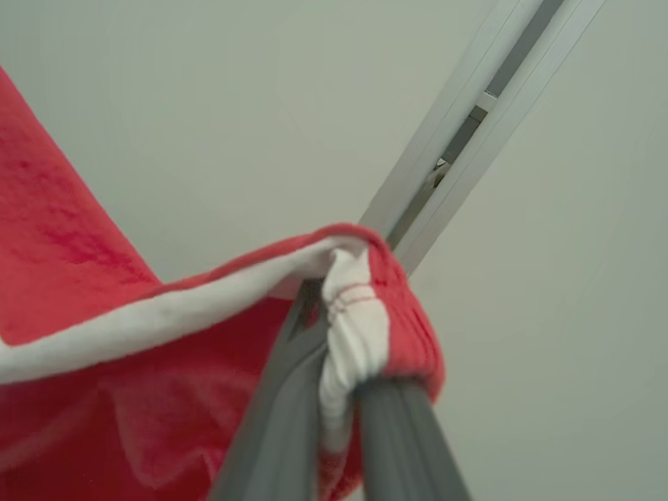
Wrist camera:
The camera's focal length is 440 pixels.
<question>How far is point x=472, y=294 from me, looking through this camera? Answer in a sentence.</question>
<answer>The z-distance from the camera to point x=472, y=294 is 46.6 centimeters.</answer>
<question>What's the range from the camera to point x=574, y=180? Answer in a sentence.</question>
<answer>The distance from the camera to point x=574, y=180 is 40.8 centimeters.</answer>
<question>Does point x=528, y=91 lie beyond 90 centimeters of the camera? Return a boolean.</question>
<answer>false</answer>
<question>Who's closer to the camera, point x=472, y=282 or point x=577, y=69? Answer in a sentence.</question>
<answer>Between point x=472, y=282 and point x=577, y=69, the one that comes first in depth is point x=577, y=69.</answer>
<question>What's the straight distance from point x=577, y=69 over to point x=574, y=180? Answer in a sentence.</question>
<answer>As the crow flies, point x=577, y=69 to point x=574, y=180 is 9.7 centimeters.</answer>
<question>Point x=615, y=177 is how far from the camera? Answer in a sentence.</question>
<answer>Measured from the camera, point x=615, y=177 is 40.2 centimeters away.</answer>
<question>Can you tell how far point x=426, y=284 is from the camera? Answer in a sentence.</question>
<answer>Measured from the camera, point x=426, y=284 is 47.9 centimeters away.</answer>
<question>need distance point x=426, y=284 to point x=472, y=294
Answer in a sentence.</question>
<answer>The segment joining point x=426, y=284 and point x=472, y=294 has a length of 4.8 centimeters.</answer>
